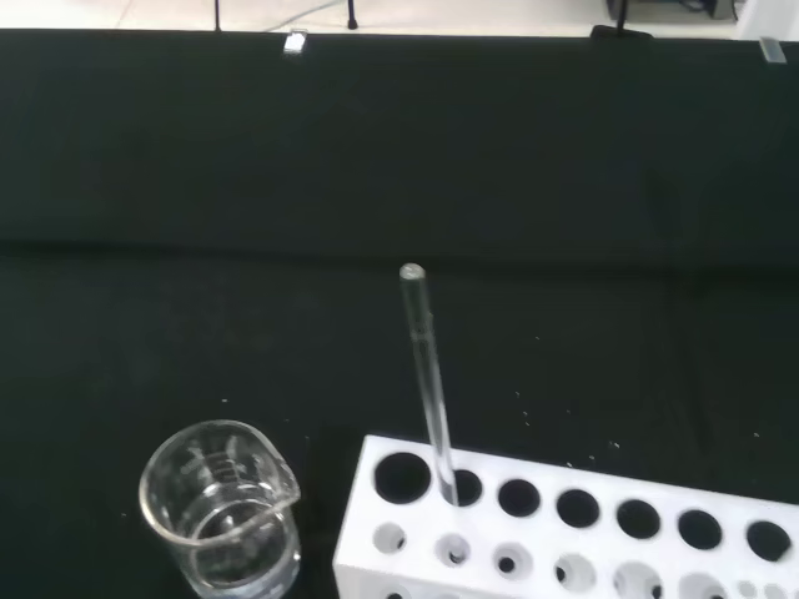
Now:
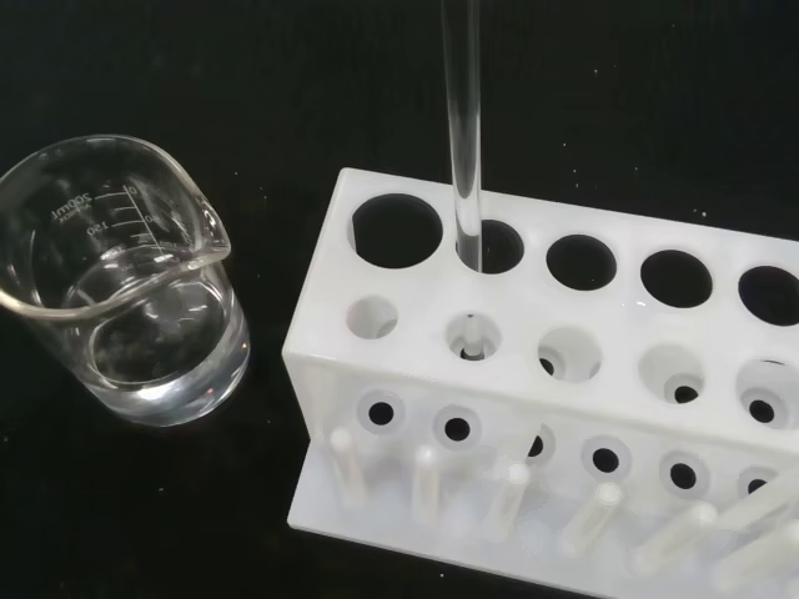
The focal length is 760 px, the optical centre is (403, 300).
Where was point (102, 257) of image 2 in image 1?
[207, 489]
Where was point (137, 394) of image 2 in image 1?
[229, 591]
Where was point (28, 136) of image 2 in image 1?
[138, 395]
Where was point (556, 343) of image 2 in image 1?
[508, 553]
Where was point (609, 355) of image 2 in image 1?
[537, 561]
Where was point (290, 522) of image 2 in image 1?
out of view
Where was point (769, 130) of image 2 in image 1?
[662, 382]
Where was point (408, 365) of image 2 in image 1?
[412, 570]
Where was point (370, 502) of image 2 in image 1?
out of view
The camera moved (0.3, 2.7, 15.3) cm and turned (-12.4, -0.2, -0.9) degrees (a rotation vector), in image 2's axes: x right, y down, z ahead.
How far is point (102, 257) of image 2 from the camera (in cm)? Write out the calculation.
Same point in image 1: (207, 489)
Lens distortion: small
Without the rotation = (207, 489) rotated by (12.4, 0.2, 0.9) degrees = (214, 318)
Parallax in x = 214 - 102 = 112 px
Pixels from centre = 214 - 403 = -189 px
Depth = (focal length × move right - pixels from centre × move ahead) / parallax = (760 × 0.3 - (-189) × 15.3) / 112 = (228 - (-2891.7)) / 112 = 3119.7 / 112 = 27.9 cm
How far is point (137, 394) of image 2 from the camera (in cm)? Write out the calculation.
Same point in image 1: (229, 591)
Lens distortion: small
Without the rotation = (229, 591) rotated by (12.4, 0.2, 0.9) degrees = (238, 412)
Parallax in x = 238 - 137 = 101 px
Pixels from centre = 238 - 403 = -165 px
Depth = (focal length × move right - pixels from centre × move ahead) / parallax = (760 × 0.3 - (-165) × 15.3) / 101 = (228 - (-2524.5)) / 101 = 2752.5 / 101 = 27.3 cm
